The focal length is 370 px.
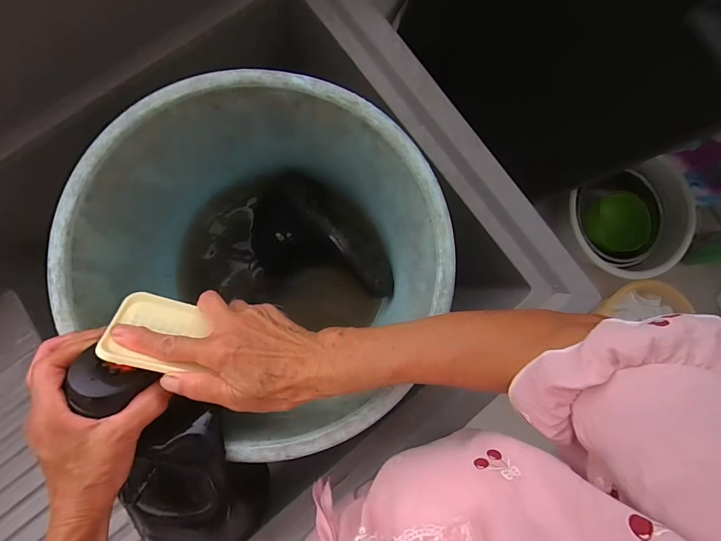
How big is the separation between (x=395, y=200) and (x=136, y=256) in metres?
0.286

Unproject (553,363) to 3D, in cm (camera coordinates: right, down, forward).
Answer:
(11.9, 5.7, 22.6)

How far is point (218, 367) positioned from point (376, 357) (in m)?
0.112

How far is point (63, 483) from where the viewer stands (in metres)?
0.248

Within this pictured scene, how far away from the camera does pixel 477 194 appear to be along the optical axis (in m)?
0.436

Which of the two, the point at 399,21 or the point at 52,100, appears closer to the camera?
the point at 52,100

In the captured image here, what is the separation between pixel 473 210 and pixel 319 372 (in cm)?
28.1

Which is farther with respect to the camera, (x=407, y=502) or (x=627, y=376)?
(x=407, y=502)

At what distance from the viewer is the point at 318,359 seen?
26.7cm

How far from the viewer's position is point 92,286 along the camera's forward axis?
333 millimetres

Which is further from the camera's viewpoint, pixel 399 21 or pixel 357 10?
pixel 399 21

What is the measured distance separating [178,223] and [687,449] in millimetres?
477

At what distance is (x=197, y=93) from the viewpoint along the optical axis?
32.6cm

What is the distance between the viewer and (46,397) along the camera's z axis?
0.823 feet

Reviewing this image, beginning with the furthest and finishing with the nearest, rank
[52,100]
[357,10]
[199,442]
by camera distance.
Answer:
[357,10] > [52,100] > [199,442]

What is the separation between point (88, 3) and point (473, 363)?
0.477 meters

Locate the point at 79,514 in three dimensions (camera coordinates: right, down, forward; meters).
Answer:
(-0.186, 0.161, 0.243)

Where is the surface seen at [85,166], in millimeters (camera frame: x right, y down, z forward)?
(-231, -87, 309)

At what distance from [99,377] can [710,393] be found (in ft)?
1.210

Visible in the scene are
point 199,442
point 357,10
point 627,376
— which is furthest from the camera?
point 357,10

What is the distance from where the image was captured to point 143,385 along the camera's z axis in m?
0.275

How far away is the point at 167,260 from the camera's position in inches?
17.41

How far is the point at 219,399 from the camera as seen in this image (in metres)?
0.261
